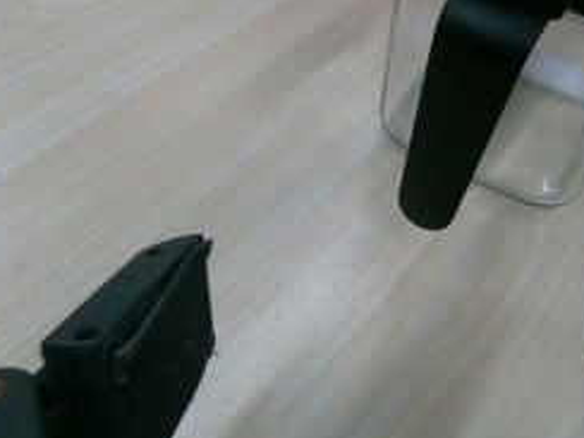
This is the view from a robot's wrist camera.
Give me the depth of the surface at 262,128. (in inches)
7.2 in

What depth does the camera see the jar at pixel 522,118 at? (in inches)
5.2 in

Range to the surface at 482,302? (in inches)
5.6 in

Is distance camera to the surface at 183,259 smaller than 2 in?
no

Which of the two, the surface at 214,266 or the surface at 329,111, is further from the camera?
the surface at 329,111

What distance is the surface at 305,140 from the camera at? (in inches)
7.0 in

